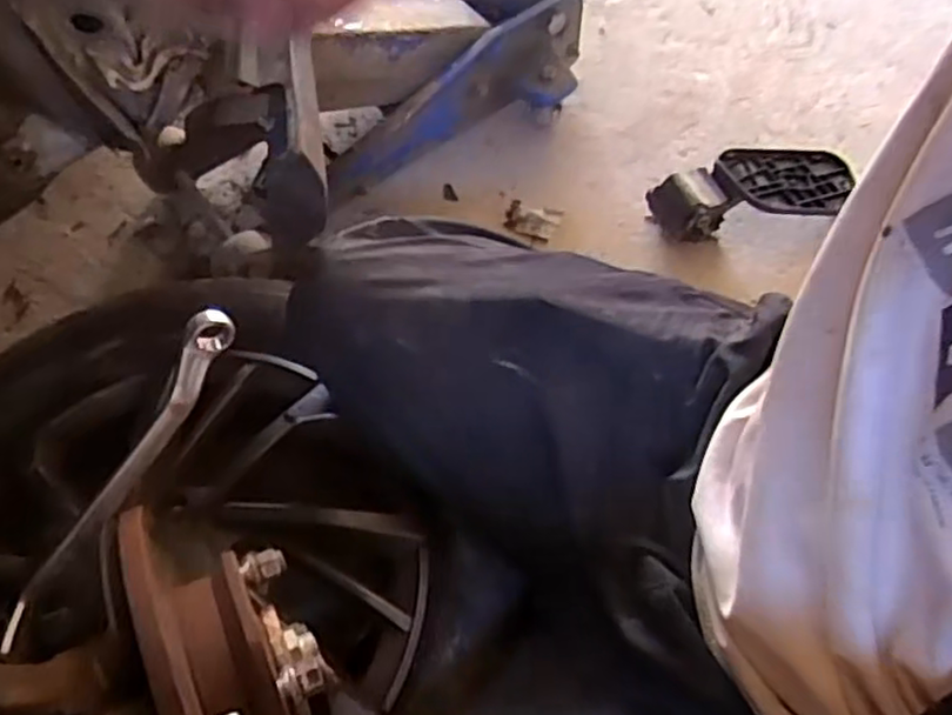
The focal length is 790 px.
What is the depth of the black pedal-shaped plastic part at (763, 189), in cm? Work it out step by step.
Opposite edges: (647, 208), (851, 170)
Actual span ≈ 25.9 cm
Span in pixels = √((851 − 647)² + (208 − 170)²) = 208 px
Distance from the camera = focal length × actual span ÷ span in pixels = 790 × 25.9 ÷ 208 = 98.4 cm
